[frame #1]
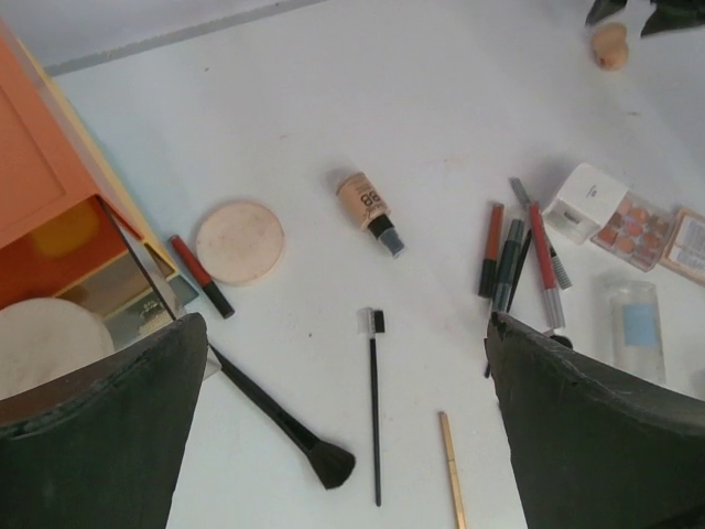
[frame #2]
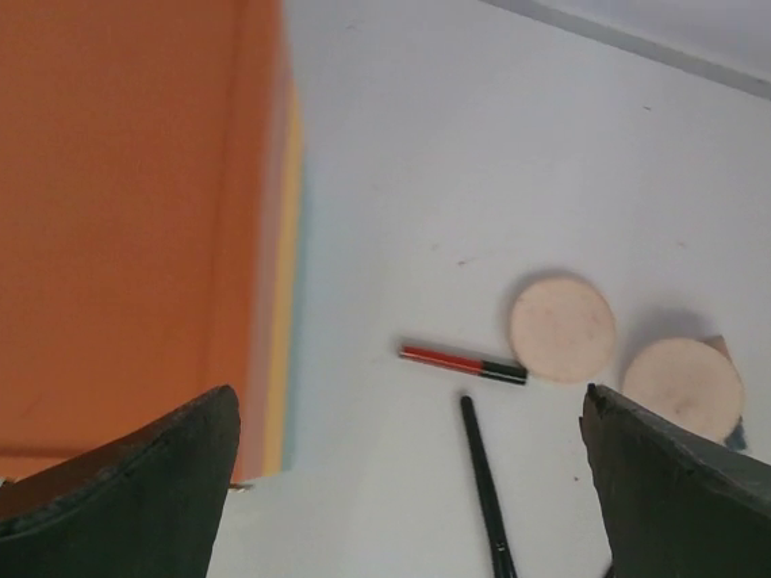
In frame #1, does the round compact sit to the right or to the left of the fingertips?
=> left
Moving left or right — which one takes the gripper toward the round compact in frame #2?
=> right
